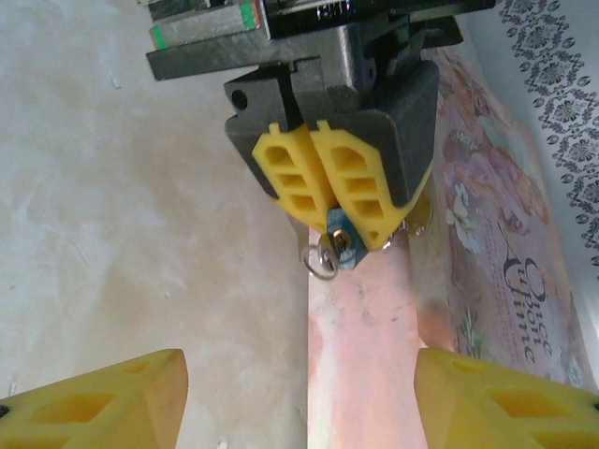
Prompt: How far does pixel (x=412, y=417) sit from the tiny bluish-silver metal padlock at (x=339, y=246)?
Response: Around 7.9 centimetres

Prompt: Estimate how far from the lens the tiny bluish-silver metal padlock at (x=339, y=246) is.
Response: Around 13.7 centimetres

Prompt: Next, the distance between pixel (x=64, y=134) and pixel (x=28, y=418).
Response: Around 13.2 centimetres

Prompt: Nearer to camera: pixel (x=293, y=297), or pixel (x=412, y=417)?
Response: Pixel (x=412, y=417)

Prompt: Guess how far pixel (x=64, y=134) is from the lens.
Response: Around 15.6 centimetres

Prompt: camera to pixel (x=51, y=83) distance pls
Response: Around 15.9 centimetres

Prompt: Please tell me the depth of pixel (x=539, y=375) as seen from the camera.
Response: Around 18.2 centimetres

